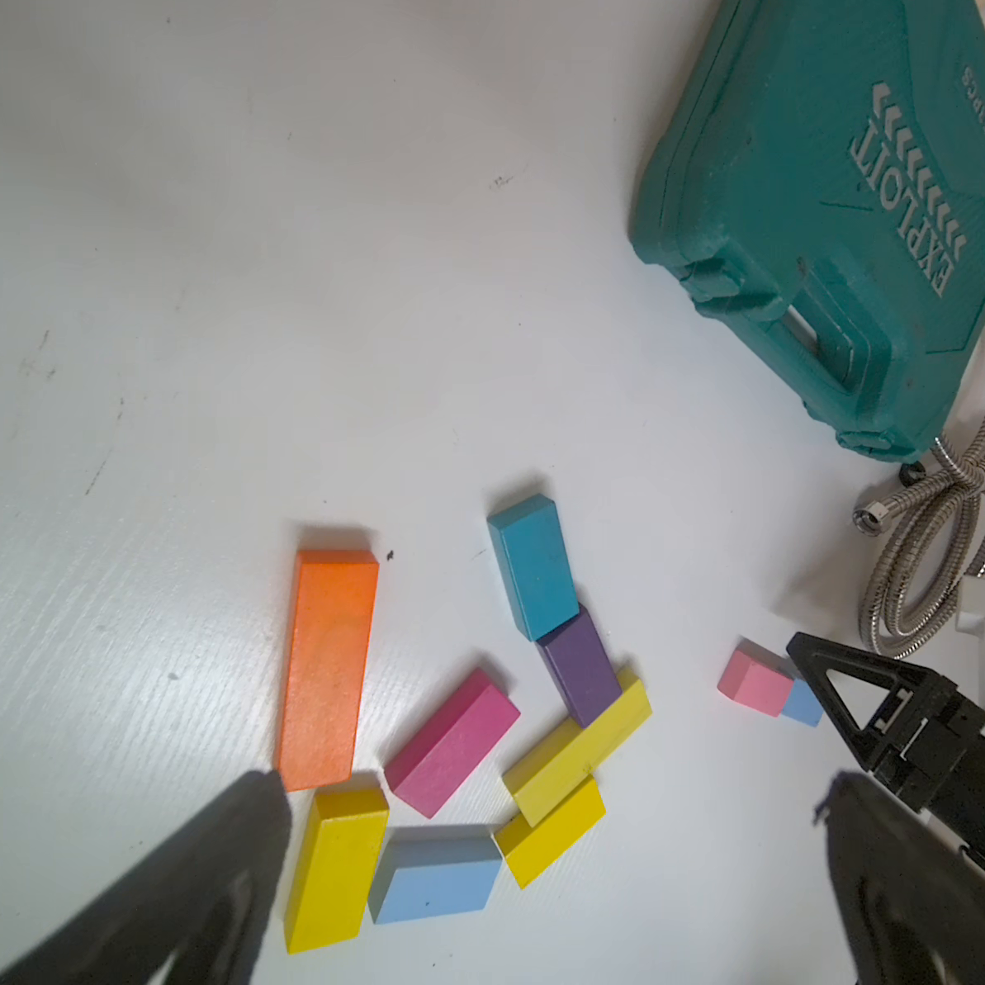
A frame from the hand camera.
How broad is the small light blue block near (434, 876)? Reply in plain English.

Measured across, the small light blue block near (434, 876) comes to 0.036 meters.

